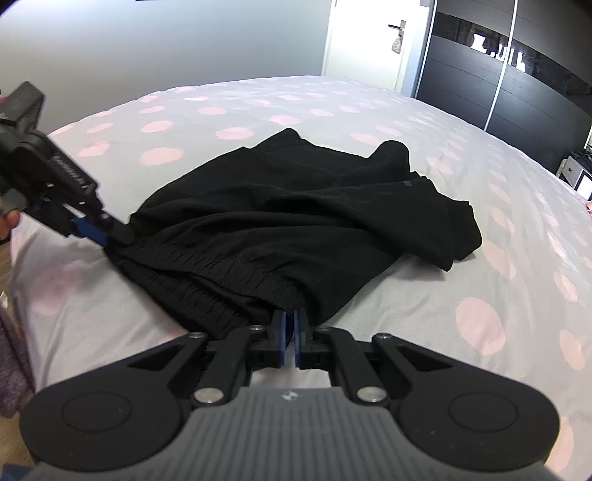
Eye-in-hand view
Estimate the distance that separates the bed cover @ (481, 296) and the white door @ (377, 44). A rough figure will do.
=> About 236 cm
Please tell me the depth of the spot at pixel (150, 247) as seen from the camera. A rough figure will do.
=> About 19 cm
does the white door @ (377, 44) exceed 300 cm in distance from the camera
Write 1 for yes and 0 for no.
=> 0
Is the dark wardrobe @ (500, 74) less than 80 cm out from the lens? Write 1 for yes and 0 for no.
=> 0
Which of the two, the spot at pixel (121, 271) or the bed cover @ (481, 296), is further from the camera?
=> The bed cover @ (481, 296)
